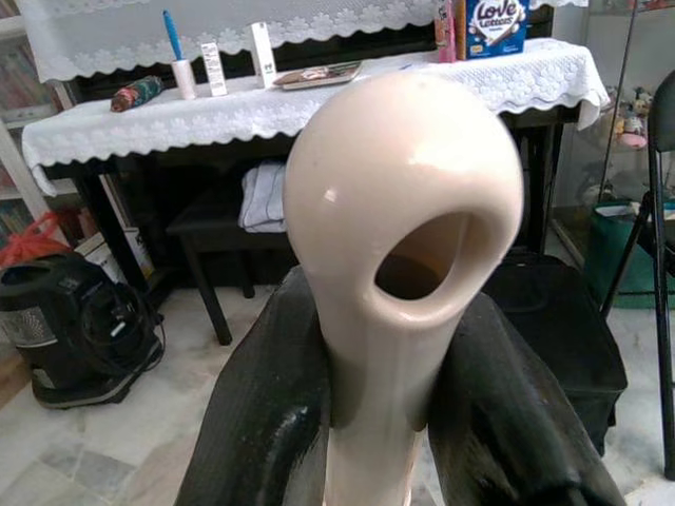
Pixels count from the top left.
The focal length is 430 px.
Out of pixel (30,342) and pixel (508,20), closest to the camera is pixel (508,20).
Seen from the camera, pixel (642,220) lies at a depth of 89.1 centimeters.
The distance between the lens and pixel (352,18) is 113.0 centimeters.
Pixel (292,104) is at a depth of 99.6 centimeters.
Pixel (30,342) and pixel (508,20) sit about 138.9 centimeters from each other.
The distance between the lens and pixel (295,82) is 98.2 centimeters.
